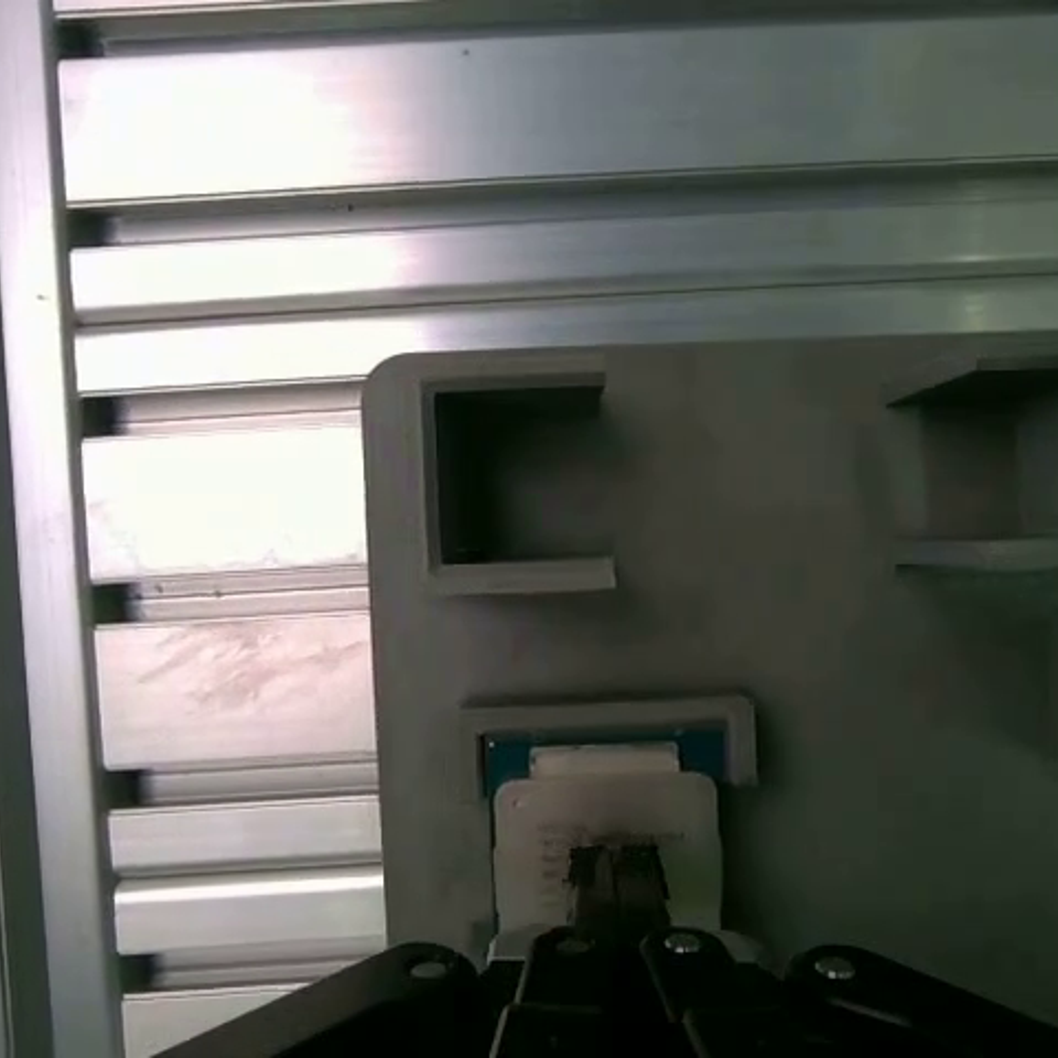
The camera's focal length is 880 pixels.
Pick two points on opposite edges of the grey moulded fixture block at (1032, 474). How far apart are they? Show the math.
Real size ≈ 3.5 cm
Opposite edges: (1027, 353), (1037, 566)
Apparent size = √((1037 - 1027)² + (566 - 353)²) = 213 px
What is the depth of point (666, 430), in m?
0.18
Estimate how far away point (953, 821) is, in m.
0.18
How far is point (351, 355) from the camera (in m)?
0.18
